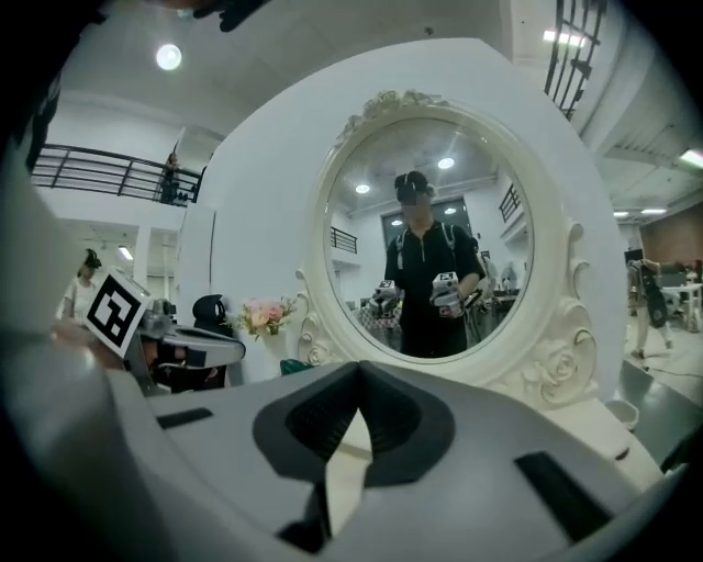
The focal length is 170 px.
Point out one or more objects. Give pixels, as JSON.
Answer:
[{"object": "mirror", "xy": [428, 242]}]

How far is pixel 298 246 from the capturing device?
0.467 meters

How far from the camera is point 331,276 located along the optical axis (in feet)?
1.386

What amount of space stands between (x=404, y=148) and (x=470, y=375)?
20.20 inches

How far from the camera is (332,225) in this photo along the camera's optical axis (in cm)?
43.8

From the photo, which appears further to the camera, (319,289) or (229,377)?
(229,377)

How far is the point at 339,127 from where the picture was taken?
15.97 inches

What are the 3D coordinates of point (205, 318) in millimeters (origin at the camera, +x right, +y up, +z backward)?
(-903, -237, -793)

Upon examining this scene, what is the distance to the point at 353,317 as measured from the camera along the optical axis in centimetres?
39.3

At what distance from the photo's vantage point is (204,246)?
3.664 ft

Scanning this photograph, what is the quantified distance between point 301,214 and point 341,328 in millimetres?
348

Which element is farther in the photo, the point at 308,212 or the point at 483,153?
the point at 308,212

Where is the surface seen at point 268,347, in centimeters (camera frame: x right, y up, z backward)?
(-25.8, -20.2, -44.3)

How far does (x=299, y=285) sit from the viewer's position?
1.503ft

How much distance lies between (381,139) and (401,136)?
0.055 meters

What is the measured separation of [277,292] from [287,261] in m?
0.113

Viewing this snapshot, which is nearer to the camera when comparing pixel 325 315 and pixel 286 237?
pixel 325 315

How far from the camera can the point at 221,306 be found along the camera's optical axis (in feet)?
2.721
